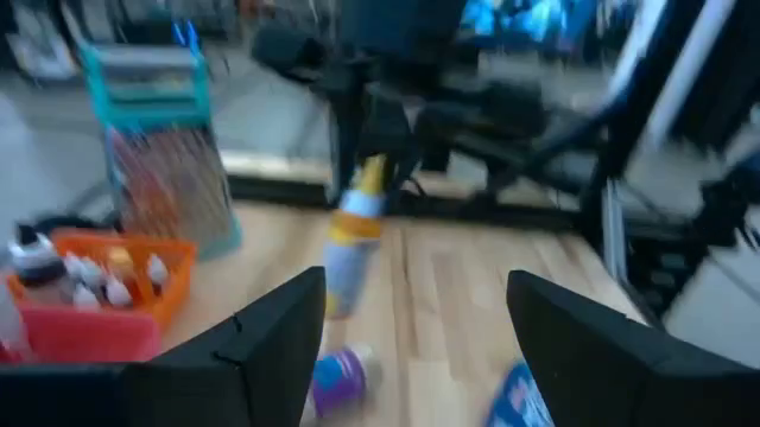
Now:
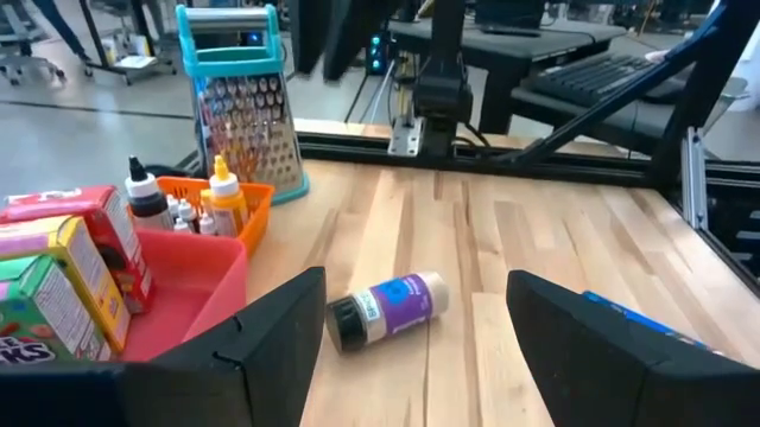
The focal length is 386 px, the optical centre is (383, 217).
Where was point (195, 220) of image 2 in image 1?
[103, 286]
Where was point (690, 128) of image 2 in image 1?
[609, 181]
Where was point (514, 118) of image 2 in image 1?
[453, 158]
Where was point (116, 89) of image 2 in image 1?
[29, 96]
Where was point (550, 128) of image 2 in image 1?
[484, 170]
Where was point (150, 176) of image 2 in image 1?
[44, 240]
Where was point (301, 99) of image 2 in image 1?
[242, 117]
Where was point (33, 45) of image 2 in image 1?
out of view
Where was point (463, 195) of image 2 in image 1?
[402, 246]
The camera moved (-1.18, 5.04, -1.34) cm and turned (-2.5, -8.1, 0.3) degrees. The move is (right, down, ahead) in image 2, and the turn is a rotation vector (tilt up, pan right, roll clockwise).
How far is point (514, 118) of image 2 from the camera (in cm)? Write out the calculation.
Match in image 1: (453, 158)
Lens distortion: small
With the camera's turn undone = (453, 158) rotated by (2.5, 8.1, -0.3) degrees = (512, 138)
Parallax in y = 138 - 118 = 20 px
Pixels from centre = 138 - 217 = -79 px
Depth = (focal length · move down - pixels from centre · move ahead) / parallax = (386 · 5.04 - (-79) · (-1.34)) / 20 = (1945.44 - 105.86) / 20 = 1839.58 / 20 = 92.0 cm
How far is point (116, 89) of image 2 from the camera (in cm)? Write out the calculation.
Match in image 1: (29, 96)
Lens distortion: small
With the camera's turn undone = (29, 96) rotated by (2.5, 8.1, -0.3) degrees = (114, 93)
Parallax in y = 93 - 89 = 4 px, too small to triangulate
Depth by eye ≈ 367.7 cm
